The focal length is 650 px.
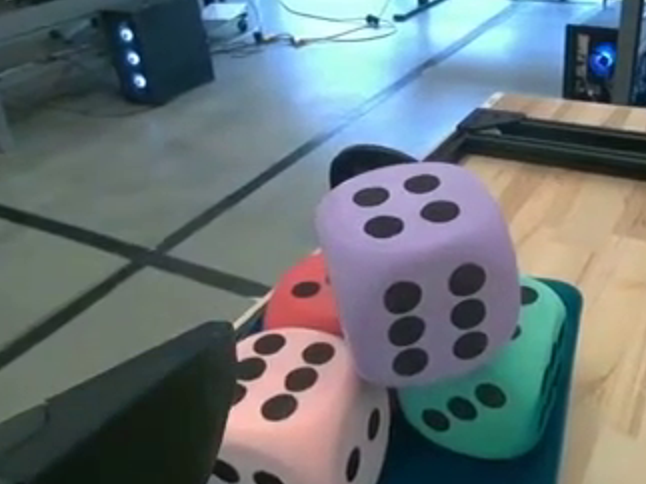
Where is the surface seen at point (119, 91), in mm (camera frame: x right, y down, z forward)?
(-1143, -863, 3893)

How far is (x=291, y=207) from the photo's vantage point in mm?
2467

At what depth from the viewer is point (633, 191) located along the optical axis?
0.580 m

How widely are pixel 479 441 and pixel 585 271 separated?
0.211 metres

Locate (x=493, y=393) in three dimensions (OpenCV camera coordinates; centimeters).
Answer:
(8.6, 7.7, 32.1)

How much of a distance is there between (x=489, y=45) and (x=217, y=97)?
5.407 feet

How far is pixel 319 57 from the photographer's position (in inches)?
159.33

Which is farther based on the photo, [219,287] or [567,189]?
[219,287]

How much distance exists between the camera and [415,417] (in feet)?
1.184

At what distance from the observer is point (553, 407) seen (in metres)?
0.333

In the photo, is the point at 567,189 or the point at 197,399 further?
the point at 567,189

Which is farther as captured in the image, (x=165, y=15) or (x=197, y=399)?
(x=165, y=15)

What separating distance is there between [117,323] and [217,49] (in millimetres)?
2832

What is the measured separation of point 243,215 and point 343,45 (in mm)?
2135

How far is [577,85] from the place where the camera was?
7.593ft

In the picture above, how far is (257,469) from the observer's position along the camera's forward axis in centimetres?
30.5

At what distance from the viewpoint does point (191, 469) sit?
0.094 metres

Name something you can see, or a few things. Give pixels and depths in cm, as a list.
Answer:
- pink die (297, 433): 29.5 cm
- purple die (421, 273): 26.5 cm
